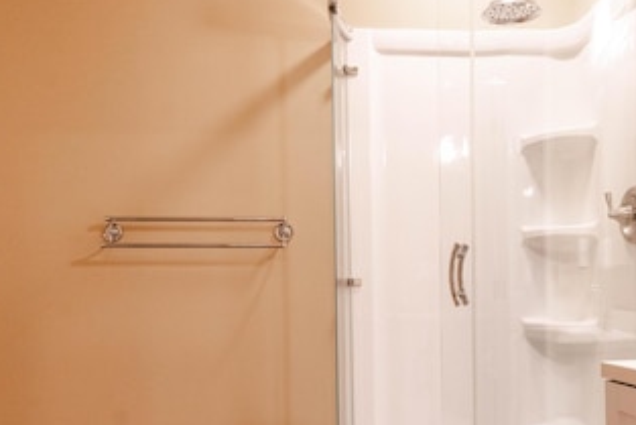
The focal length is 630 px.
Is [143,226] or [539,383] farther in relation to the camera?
[143,226]

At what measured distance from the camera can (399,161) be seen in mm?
2313

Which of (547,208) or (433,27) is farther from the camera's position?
(433,27)

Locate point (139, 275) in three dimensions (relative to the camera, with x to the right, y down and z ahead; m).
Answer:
(-0.63, 0.23, 2.29)

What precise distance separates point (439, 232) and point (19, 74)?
155cm

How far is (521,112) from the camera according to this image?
1782 mm

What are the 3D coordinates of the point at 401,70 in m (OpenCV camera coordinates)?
(0.31, -0.50, 2.34)

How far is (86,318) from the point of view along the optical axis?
2.27m

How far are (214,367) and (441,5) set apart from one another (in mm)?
1429

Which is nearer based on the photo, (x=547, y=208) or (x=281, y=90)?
(x=547, y=208)

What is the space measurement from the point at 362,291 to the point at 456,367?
1.63 feet

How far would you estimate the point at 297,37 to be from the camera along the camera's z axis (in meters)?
2.38

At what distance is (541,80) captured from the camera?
178cm

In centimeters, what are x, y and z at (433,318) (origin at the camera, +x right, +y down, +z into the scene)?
(40, 36, 212)

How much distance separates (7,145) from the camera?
2.32 meters

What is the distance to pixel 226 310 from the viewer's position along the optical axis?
228 centimetres

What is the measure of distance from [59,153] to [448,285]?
1422mm

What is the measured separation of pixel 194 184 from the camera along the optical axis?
233 cm

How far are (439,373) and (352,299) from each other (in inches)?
16.1

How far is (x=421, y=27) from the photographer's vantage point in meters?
2.33

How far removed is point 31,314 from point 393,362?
129 centimetres
